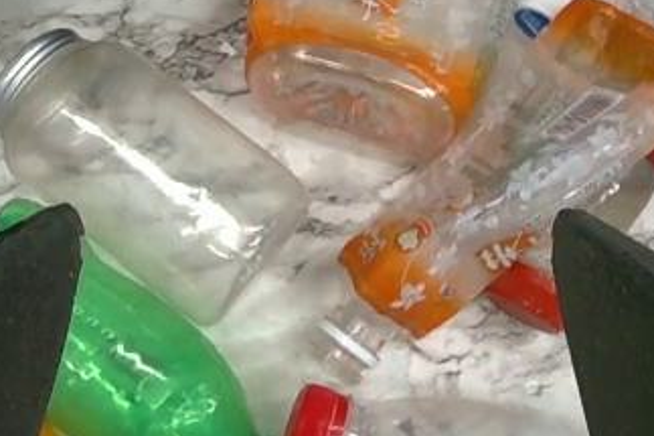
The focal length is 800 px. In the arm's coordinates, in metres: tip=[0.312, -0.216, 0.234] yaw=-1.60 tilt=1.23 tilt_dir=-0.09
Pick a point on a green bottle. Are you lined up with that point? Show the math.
Green bottle: pixel (148, 396)
Spot straight below the gripper: (247, 339)
Error right in the image ~ -0.038 m
Error up in the image ~ -0.026 m
Image right, in the arm's axes = (cos(yaw), sin(yaw)) = (cos(-1.60), sin(-1.60)) = (-0.029, -1.000)
Image up, in the arm's axes = (-sin(yaw), cos(yaw)) = (1.000, -0.029)
Move = error right * image right + error up * image up = -0.038 * (-0.029, -1.000) + (-0.026) * (1.000, -0.029) = (-0.025, 0.039) m
Goal = tip + move = (0.312, -0.216) + (-0.025, 0.039) = (0.287, -0.177) m
Length of the move = sqrt((-0.025)**2 + 0.039**2) = 0.046 m
Lined up (within 0.02 m)? 0.046 >= 0.02, so no
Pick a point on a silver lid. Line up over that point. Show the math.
Silver lid: pixel (9, 86)
Spot straight below the gripper: (247, 339)
Error right in the image ~ -0.101 m
Error up in the image ~ 0.088 m
Image right, in the arm's axes = (cos(yaw), sin(yaw)) = (cos(-1.60), sin(-1.60)) = (-0.029, -1.000)
Image up, in the arm's axes = (-sin(yaw), cos(yaw)) = (1.000, -0.029)
Move = error right * image right + error up * image up = -0.101 * (-0.029, -1.000) + 0.088 * (1.000, -0.029) = (0.091, 0.098) m
Goal = tip + move = (0.312, -0.216) + (0.091, 0.098) = (0.403, -0.118) m
Length of the move = sqrt(0.091**2 + 0.098**2) = 0.134 m
Lined up already (within 0.02 m)? 0.134 >= 0.02, so no
